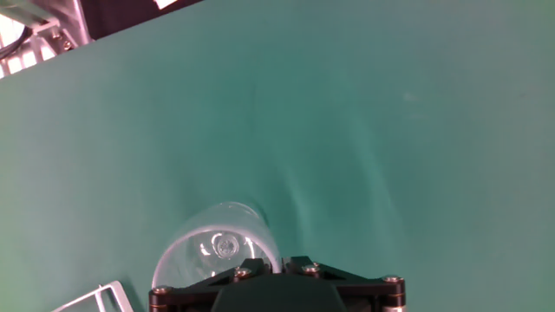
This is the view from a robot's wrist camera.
(1) What distance is the surface at 516,241 from the camera at, in inches?
Solution: About 13.7 inches.
(2) Depth reading at the surface at 264,208, in inches?
Solution: About 14.8 inches.
(3) I want to know how far the surface at 145,263 is from the camera. I need it in inches.
Solution: About 15.4 inches.
(4) Length of the straight line joining the surface at 497,212 and the surface at 264,208, in inches?
Solution: About 8.3 inches.
